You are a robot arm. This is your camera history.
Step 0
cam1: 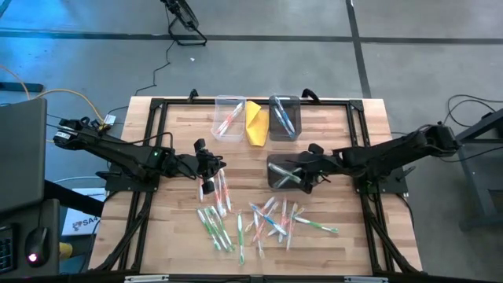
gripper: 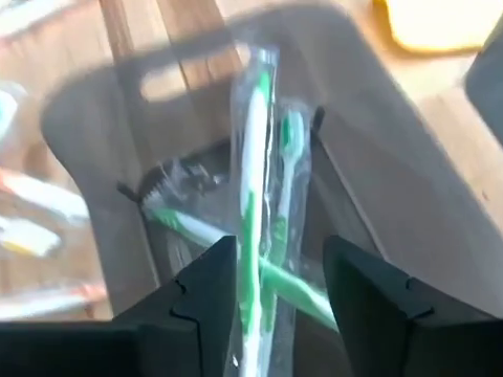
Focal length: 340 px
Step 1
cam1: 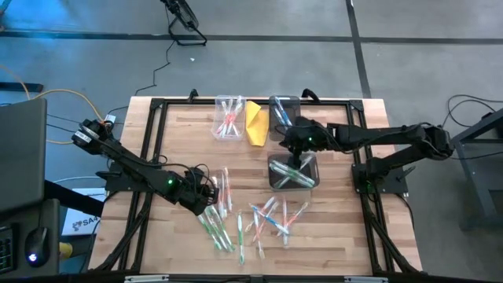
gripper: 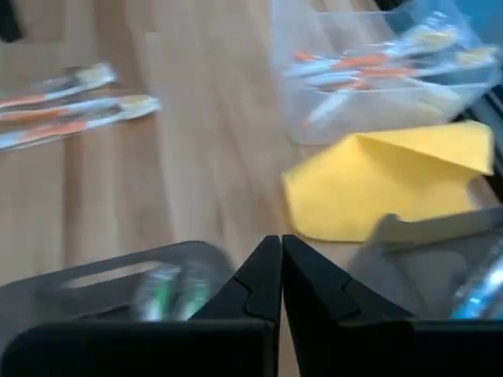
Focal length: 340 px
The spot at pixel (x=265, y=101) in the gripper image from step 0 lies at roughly 15.5 cm from the camera.
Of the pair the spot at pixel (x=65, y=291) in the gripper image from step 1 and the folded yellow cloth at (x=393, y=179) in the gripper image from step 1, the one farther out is the folded yellow cloth at (x=393, y=179) in the gripper image from step 1.
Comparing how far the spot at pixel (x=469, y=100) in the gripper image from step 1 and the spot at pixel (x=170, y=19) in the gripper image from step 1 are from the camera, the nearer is the spot at pixel (x=469, y=100) in the gripper image from step 1.
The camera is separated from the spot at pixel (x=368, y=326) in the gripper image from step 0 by 7.3 cm.
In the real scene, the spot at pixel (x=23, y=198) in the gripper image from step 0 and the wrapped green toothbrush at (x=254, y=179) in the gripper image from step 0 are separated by 15.2 cm, point to point.
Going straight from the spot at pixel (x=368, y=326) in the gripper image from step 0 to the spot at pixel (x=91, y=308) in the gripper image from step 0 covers 15.9 cm.
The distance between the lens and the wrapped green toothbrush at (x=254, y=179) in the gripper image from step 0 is 14.7 cm.
